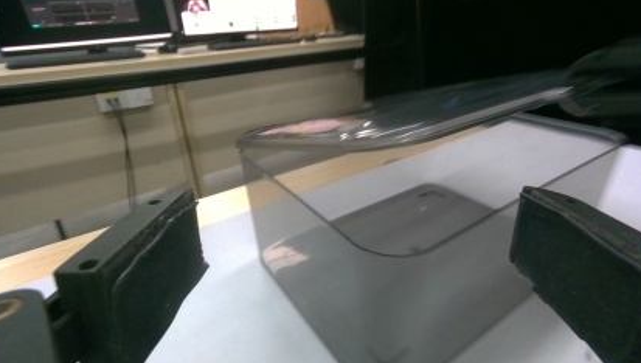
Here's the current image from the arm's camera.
Is the distance from the camera to the spot at (x=163, y=174) greater than the distance to the box @ (x=396, y=304)? Answer: Yes
Next, the distance between the spot at (x=263, y=73) and the box @ (x=396, y=304). Answer: 1.452 m
Give me the depth of the spot at (x=129, y=123). Answer: 1.218 m
Estimate how far from the lens the spot at (x=263, y=73) is. Answer: 1.464 m
What is the direct line distance between the spot at (x=19, y=138) and the spot at (x=135, y=64)? Answer: 0.427 m
